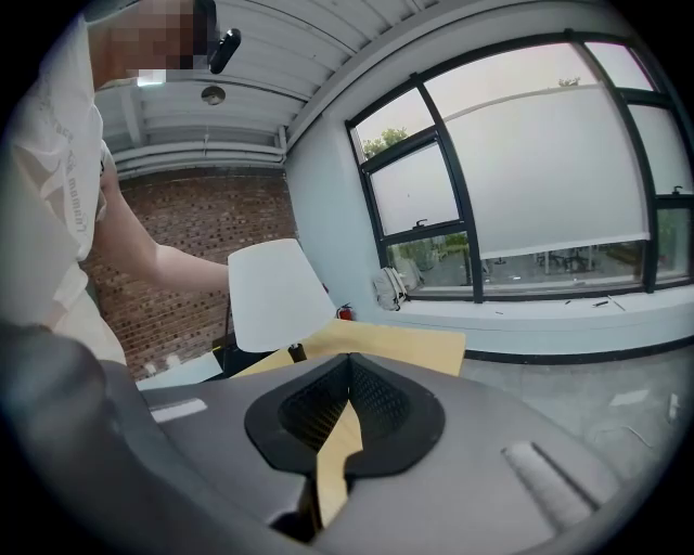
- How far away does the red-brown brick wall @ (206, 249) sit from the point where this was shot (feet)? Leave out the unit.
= 5
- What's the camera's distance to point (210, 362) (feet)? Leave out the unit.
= 4
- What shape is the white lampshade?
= Tapered, like a cone with the top cut off
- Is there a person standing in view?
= Yes, on the left
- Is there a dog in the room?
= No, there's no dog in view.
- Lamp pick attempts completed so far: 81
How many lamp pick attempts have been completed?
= 81 lamp pick attempts have been completed.
